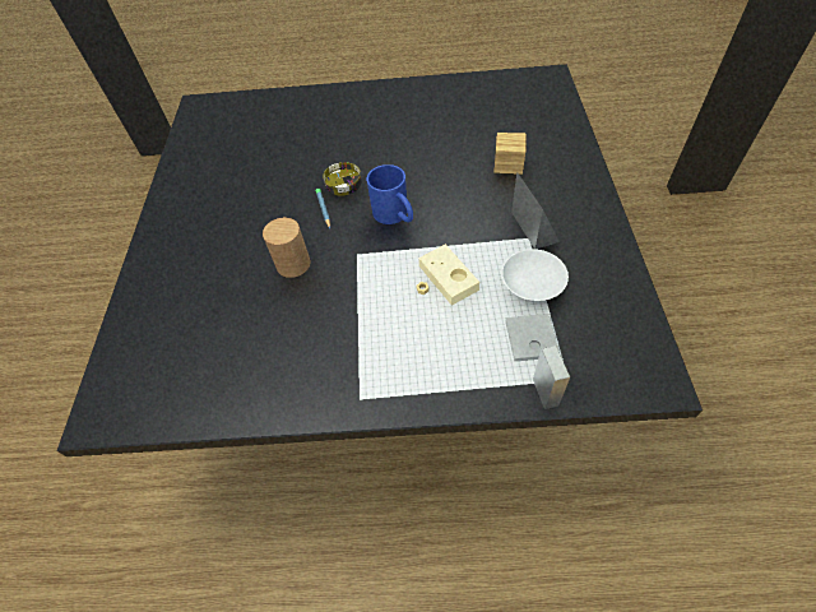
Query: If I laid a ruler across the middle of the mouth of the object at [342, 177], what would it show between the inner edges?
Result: 2.9 inches.
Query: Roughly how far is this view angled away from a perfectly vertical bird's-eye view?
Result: 35°.
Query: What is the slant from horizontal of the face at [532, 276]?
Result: 1°.
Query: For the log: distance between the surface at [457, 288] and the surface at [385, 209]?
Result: 8.5 inches.
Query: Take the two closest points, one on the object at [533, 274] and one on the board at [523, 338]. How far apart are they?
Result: 0.8 inches.
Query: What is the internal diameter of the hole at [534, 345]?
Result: 0.7 inches.
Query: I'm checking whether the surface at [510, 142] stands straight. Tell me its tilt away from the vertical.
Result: 90°.
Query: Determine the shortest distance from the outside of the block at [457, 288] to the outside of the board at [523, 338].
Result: 2.9 inches.
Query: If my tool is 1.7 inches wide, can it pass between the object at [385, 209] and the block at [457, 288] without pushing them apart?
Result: Yes.
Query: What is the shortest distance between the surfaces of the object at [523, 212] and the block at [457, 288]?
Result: 5.4 inches.
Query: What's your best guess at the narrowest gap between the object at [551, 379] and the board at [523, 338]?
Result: 1.2 inches.
